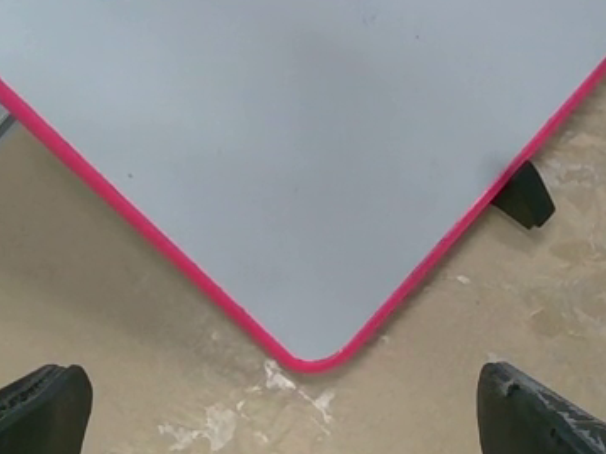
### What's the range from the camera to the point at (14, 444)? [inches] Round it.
Approximately 4 inches.

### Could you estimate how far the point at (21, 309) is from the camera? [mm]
Maybe 356 millimetres.

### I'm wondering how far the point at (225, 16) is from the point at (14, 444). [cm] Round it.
My estimate is 18 centimetres.

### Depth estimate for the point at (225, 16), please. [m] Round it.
Approximately 0.26 metres.

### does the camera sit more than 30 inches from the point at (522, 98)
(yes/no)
No.

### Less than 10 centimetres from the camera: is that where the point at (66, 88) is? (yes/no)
No.

